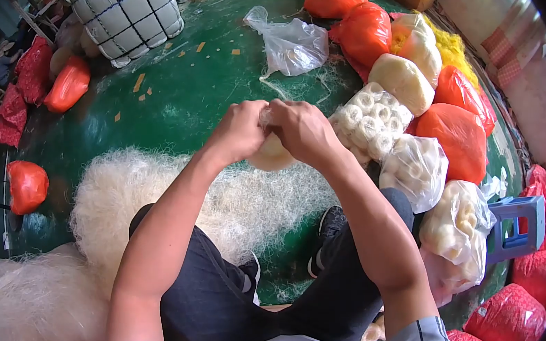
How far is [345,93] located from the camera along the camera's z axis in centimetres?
99.3

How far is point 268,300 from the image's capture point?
73.6 cm

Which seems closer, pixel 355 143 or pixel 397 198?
pixel 397 198

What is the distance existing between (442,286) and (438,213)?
458mm

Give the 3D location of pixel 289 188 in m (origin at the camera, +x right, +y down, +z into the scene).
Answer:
(0.066, 0.073, 0.841)

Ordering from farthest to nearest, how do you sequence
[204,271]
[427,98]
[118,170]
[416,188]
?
[427,98] > [416,188] > [118,170] > [204,271]

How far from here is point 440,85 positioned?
0.83 metres

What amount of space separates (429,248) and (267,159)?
83.3 centimetres

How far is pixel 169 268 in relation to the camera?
0.25m

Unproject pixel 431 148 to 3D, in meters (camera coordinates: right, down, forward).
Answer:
(0.632, -0.093, 0.664)

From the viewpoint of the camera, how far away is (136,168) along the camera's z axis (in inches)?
25.04

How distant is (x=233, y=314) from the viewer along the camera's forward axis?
347 millimetres

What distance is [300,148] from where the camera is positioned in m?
0.29

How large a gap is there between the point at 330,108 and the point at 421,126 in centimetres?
48.8

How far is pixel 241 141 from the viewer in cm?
28.6

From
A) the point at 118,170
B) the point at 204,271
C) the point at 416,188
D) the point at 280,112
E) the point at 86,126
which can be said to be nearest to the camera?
the point at 280,112

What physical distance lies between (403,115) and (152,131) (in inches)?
46.22

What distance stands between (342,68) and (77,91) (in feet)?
5.75

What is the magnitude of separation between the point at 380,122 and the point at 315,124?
61.4 centimetres

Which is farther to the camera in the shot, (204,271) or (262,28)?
(262,28)

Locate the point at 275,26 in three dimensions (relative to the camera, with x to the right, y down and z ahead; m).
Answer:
(0.031, -0.804, 0.989)

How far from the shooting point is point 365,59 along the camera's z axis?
91.5 cm
